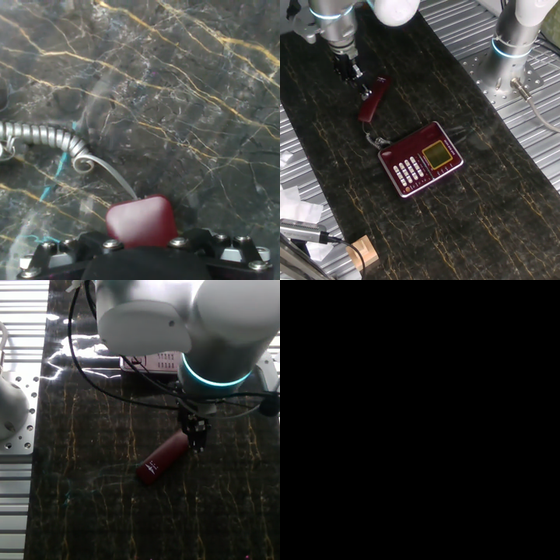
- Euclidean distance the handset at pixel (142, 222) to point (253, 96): 12 centimeters.
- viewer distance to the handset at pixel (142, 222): 24 centimeters.
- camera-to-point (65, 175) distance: 26 centimeters.
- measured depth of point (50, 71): 24 centimeters.
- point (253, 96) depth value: 25 centimeters.
